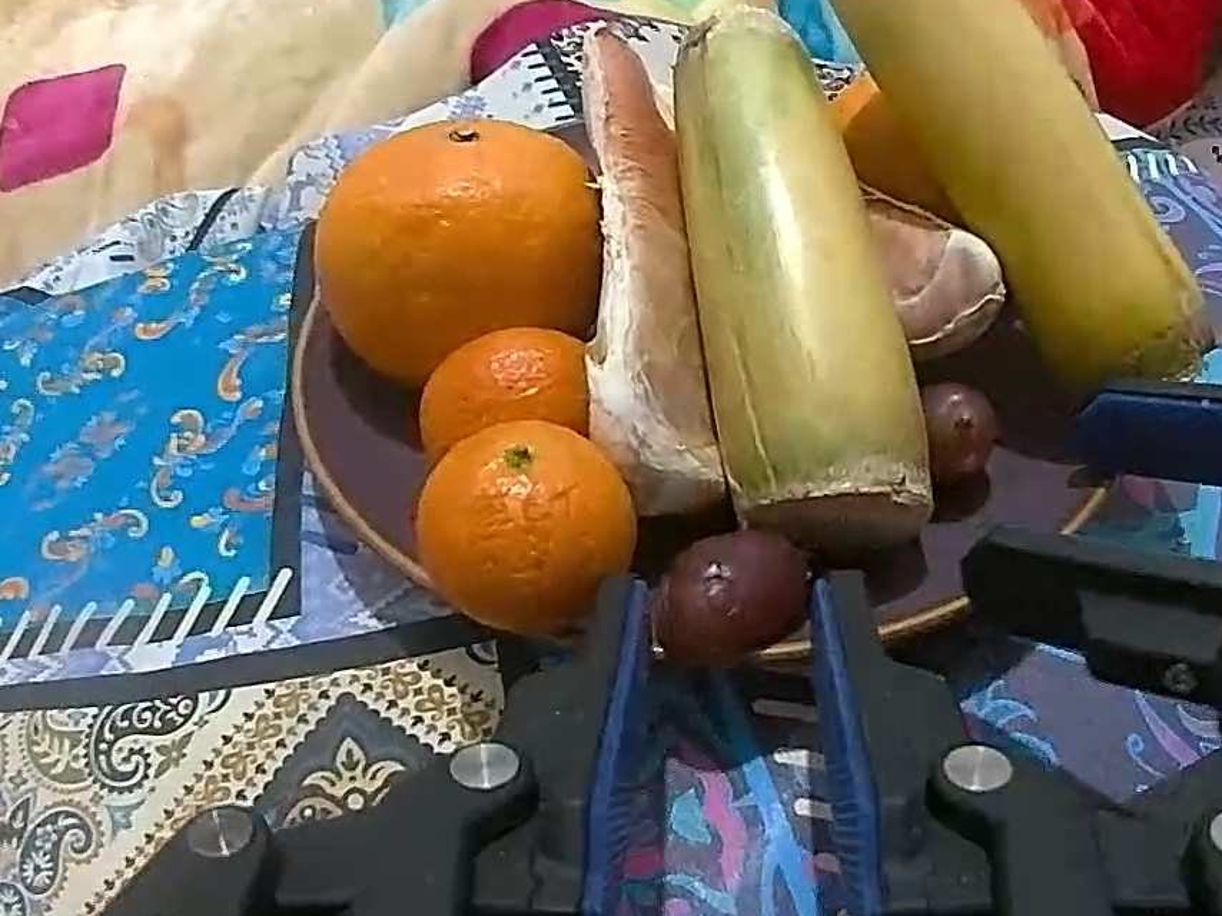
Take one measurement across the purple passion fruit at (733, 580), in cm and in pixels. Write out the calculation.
Physical size ≈ 2.0 cm
Opposite edges: (733, 531), (733, 664)
Size in the image = 664 - 531 = 133 px
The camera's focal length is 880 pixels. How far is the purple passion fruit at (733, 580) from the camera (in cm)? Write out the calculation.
Depth = focal length * physical size / size in the image = 880 * 2.0 / 133 = 13.2 cm
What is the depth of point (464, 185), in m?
0.17
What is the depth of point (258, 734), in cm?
13.5
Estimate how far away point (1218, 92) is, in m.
0.61
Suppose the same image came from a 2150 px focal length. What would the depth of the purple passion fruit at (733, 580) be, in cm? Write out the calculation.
Depth = focal length * physical size / size in the image = 2150 * 2.0 / 133 = 32.3 cm
